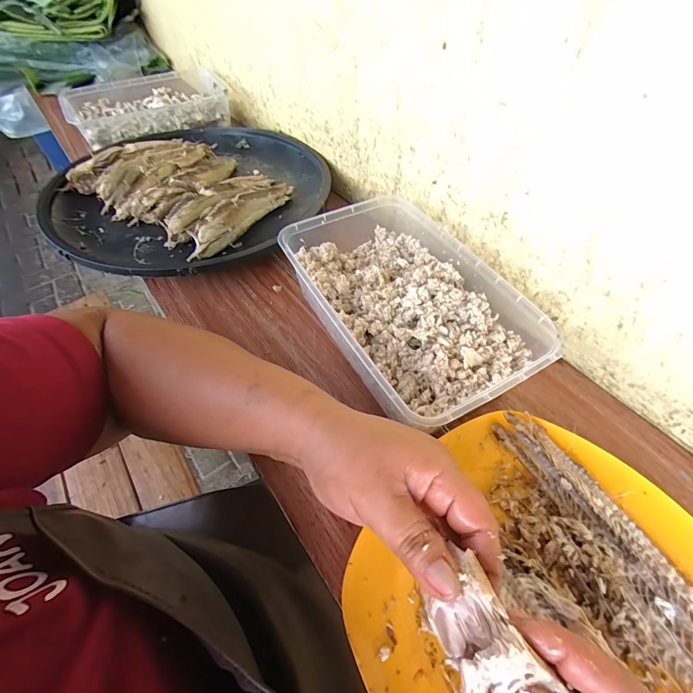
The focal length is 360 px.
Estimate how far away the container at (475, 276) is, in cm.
35.7
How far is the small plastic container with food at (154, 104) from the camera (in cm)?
63.3
